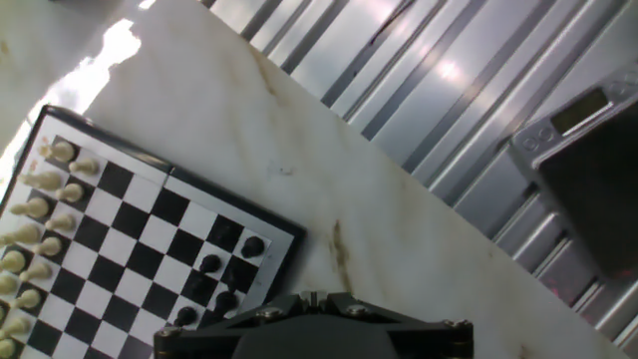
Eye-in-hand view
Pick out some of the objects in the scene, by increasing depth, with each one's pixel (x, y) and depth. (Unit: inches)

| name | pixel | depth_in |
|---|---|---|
| gray digital scale | [582, 157] | 12.8 |
| black chess piece | [253, 246] | 13.0 |
| black chess piece | [211, 263] | 13.0 |
| black chess piece | [225, 301] | 13.1 |
| black chess piece | [185, 316] | 13.1 |
| white chess piece | [72, 192] | 13.3 |
| white chess piece | [89, 167] | 13.3 |
| white chess piece | [37, 207] | 13.3 |
| white chess piece | [14, 260] | 13.3 |
| white chess piece | [49, 180] | 13.3 |
| white chess piece | [64, 152] | 13.3 |
| black and white chessboard | [149, 239] | 13.3 |
| white chess piece | [51, 246] | 13.4 |
| white chess piece | [29, 233] | 13.4 |
| white chess piece | [8, 285] | 13.4 |
| white chess piece | [30, 298] | 13.4 |
| white chess piece | [66, 221] | 13.4 |
| white chess piece | [40, 270] | 13.5 |
| white chess piece | [18, 325] | 13.6 |

